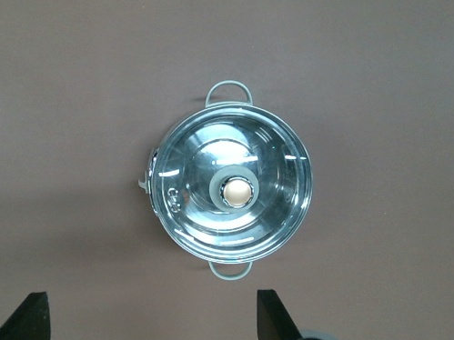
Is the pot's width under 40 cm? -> yes
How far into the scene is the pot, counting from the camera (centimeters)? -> about 48.5 cm
